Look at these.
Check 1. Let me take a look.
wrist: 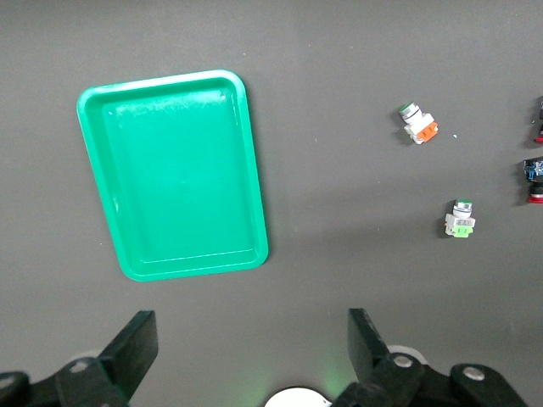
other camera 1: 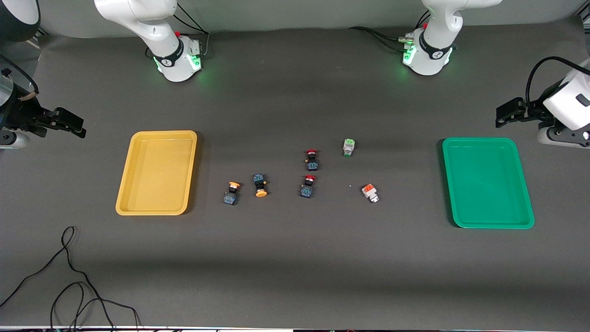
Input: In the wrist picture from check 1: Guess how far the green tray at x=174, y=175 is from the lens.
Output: about 0.560 m
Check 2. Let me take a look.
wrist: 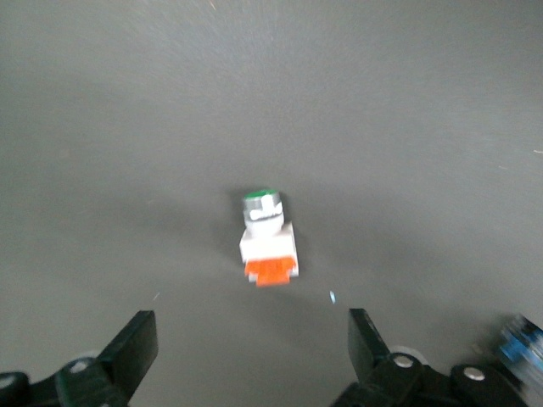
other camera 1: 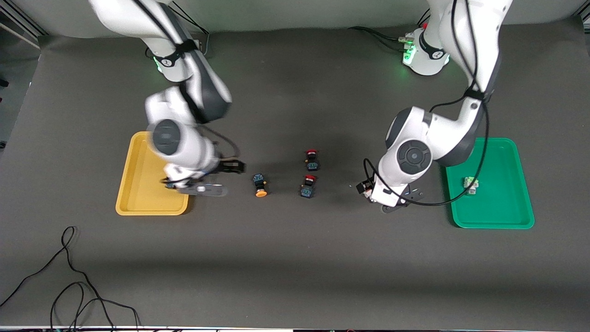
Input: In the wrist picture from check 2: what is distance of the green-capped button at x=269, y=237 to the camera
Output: about 0.229 m
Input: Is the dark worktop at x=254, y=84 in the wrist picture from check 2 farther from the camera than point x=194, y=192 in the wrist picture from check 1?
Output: no
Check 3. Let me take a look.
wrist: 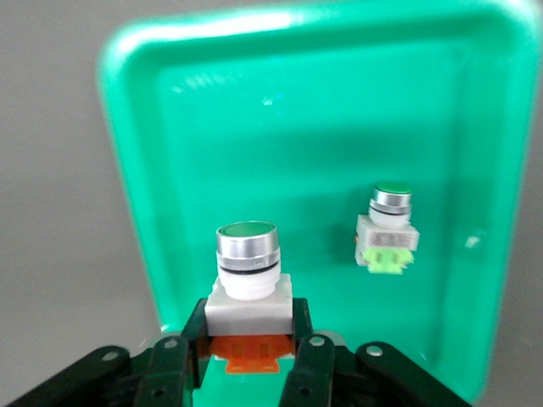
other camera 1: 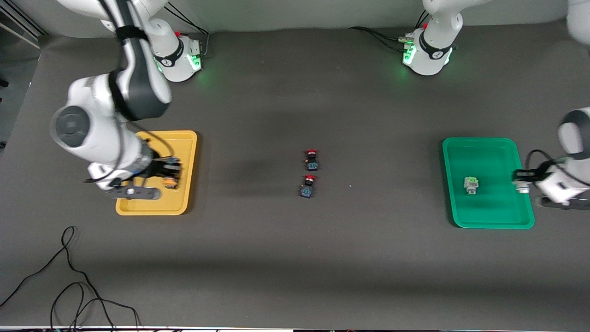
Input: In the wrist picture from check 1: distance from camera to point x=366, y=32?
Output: about 0.504 m
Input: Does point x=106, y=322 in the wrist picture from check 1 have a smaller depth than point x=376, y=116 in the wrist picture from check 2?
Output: no
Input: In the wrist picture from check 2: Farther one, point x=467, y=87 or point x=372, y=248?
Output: point x=372, y=248
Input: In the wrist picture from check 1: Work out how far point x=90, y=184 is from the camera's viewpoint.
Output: about 0.564 m
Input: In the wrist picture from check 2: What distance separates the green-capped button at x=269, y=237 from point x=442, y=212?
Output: about 0.132 m
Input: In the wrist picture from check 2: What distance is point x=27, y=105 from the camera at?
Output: about 0.239 m
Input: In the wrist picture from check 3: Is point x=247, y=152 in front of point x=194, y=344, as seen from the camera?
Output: no
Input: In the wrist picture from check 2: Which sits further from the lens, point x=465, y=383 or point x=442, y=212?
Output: point x=442, y=212
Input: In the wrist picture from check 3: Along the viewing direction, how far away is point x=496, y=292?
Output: about 0.243 m
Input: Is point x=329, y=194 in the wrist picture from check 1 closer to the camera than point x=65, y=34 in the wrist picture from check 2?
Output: no
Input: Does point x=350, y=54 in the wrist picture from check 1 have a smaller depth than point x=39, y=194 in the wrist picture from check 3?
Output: no
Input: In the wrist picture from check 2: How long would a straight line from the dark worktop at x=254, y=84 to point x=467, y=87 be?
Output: about 0.144 m
